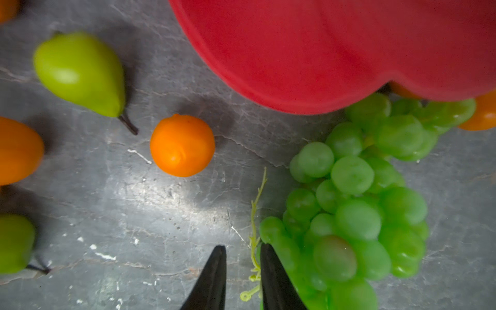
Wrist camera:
Q: After going 1 cm forward, am I still short of the fruit bowl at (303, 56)? Write 1 for yes and 0 for no.
A: 1
Q: Lateral shift needed to align the end effector with the orange at (181, 141)?
A: Relative to the jaws, the side-to-side position of the orange at (181, 141) is 2.8 cm left.
Q: Quick one: depth of the orange at (181, 141)?
A: In camera coordinates, the orange at (181, 141) has a depth of 8.3 cm.
Q: left or right to line up w/ the fruit bowl?
A: To grasp the fruit bowl, the jaws have to slide right.
